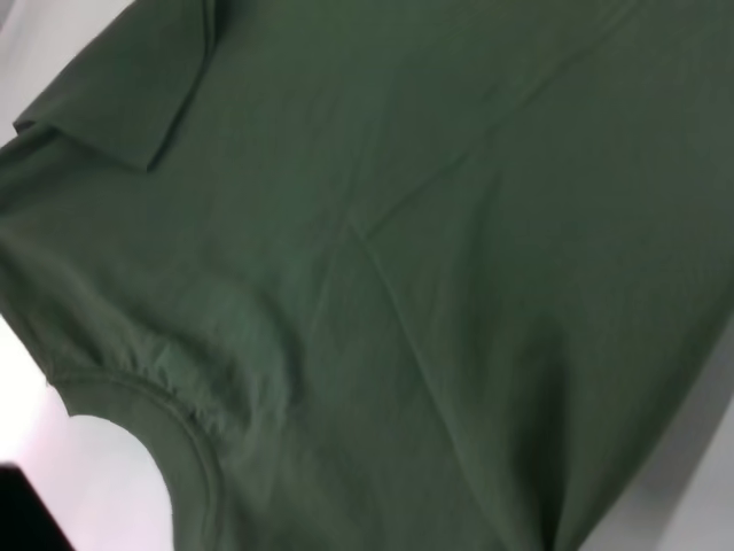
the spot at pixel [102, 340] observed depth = 433mm
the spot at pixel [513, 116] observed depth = 286mm
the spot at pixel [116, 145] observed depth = 487mm
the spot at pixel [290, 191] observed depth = 364mm
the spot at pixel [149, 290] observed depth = 416mm
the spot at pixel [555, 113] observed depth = 274mm
